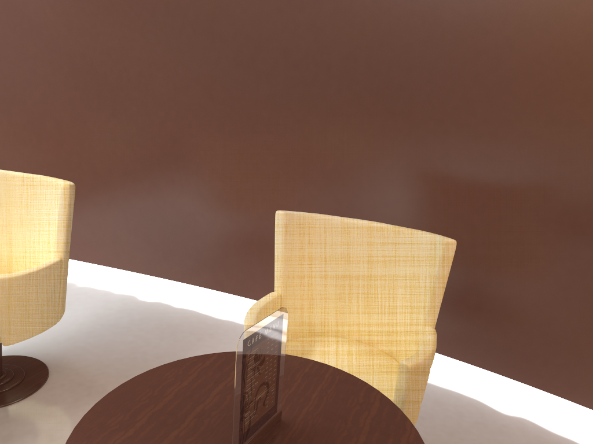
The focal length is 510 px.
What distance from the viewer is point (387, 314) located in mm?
2157

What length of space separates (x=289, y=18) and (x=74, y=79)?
162 centimetres

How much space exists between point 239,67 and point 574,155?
1899 mm

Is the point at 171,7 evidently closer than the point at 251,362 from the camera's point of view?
No

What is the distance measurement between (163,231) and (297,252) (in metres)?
1.71

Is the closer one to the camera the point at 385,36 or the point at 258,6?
the point at 385,36

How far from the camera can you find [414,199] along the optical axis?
2.81 metres

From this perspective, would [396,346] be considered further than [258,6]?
No

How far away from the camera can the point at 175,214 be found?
3531mm

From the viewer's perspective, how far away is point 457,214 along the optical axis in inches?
107

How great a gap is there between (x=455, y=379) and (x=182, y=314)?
68.7 inches

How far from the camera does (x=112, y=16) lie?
3342mm

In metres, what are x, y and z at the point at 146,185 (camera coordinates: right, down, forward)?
(-1.04, -0.25, 3.56)

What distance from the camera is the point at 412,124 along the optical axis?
8.97 feet

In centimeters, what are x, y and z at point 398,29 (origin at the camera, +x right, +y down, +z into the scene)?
(53, -100, 267)

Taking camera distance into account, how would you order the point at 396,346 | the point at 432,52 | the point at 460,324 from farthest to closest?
the point at 460,324 → the point at 432,52 → the point at 396,346

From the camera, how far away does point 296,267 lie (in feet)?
7.15

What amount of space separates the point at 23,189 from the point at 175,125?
1064 mm

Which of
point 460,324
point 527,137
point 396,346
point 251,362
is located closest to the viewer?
point 251,362

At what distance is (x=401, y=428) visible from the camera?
4.43ft

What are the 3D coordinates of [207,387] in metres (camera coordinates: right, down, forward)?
(-0.25, 0.47, 1.47)

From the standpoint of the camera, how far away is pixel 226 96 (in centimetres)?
319

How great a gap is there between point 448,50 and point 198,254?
204 cm
